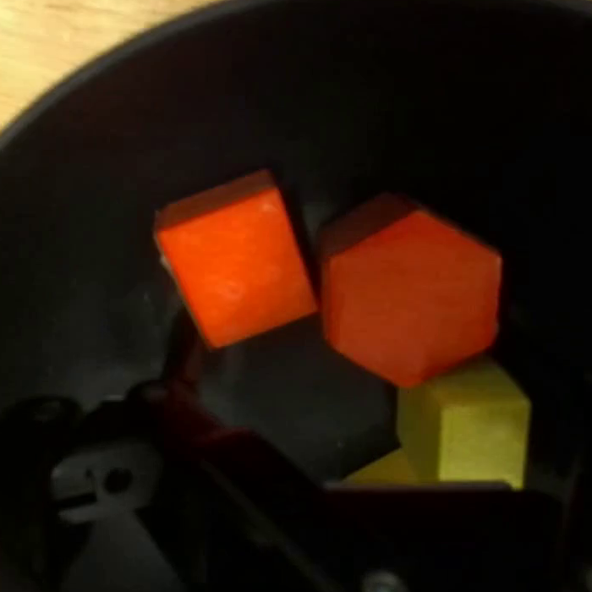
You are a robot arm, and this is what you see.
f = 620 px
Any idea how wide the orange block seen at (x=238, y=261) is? 1.1 inches
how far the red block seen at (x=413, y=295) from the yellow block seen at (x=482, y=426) 1.2 inches
